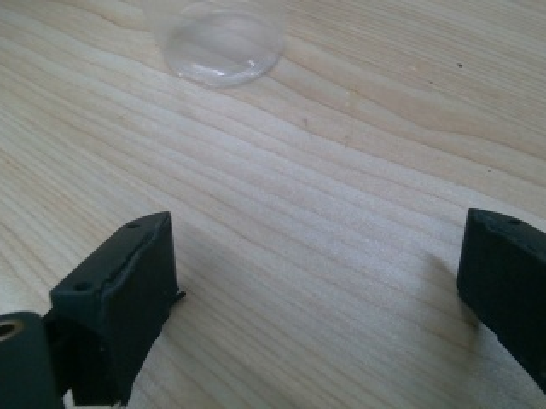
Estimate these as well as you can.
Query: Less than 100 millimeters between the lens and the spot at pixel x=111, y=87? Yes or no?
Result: No
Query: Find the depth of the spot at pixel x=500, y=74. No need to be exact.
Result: 141 millimeters
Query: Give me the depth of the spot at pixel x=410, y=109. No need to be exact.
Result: 133 millimeters
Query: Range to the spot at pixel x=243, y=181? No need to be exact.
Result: 120 millimeters
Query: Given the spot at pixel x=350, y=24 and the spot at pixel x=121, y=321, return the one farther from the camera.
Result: The spot at pixel x=350, y=24
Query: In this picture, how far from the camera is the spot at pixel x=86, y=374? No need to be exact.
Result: 64 millimeters
